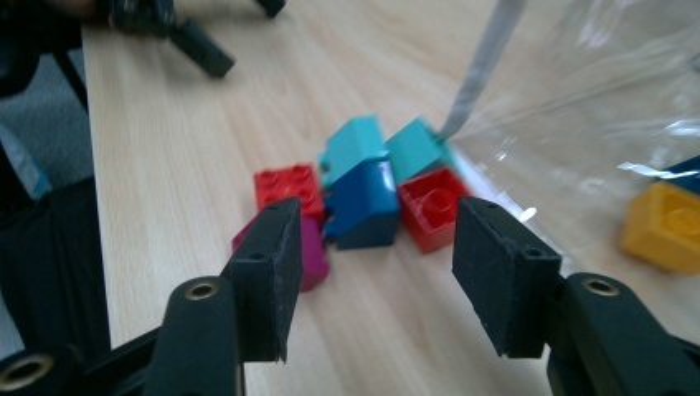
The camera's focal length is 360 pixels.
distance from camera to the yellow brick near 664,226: 6 inches
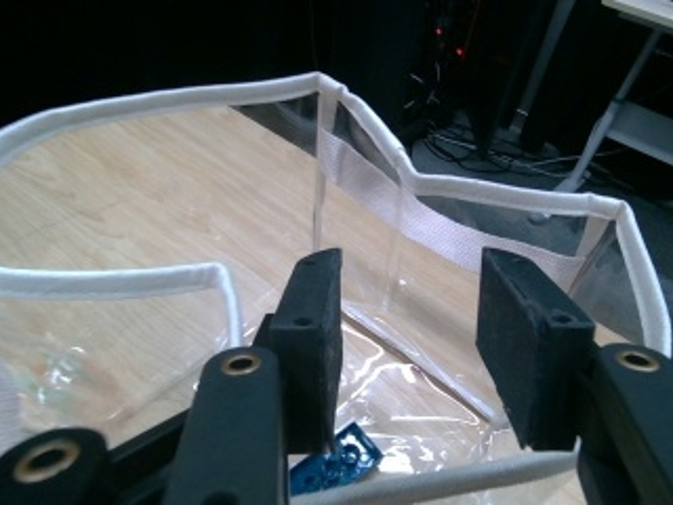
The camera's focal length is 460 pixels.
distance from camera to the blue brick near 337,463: 12 inches
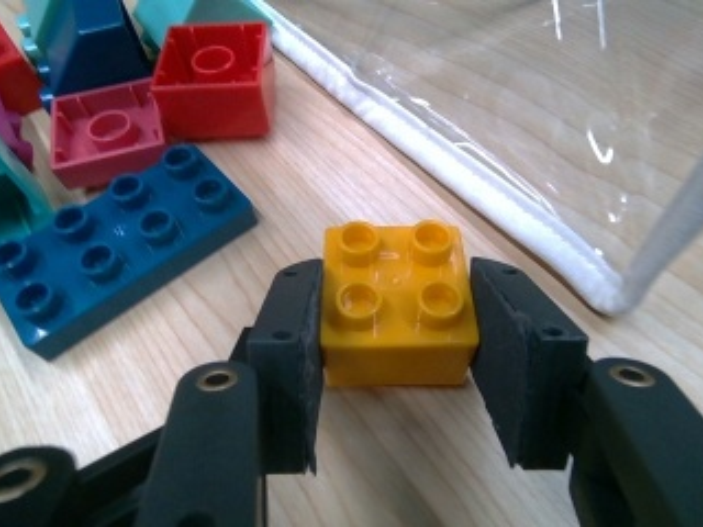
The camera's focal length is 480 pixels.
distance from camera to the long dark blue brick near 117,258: 5 inches
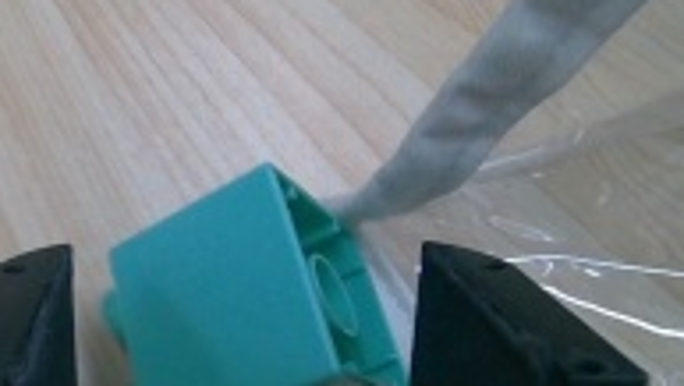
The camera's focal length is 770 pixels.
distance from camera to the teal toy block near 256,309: 4 inches
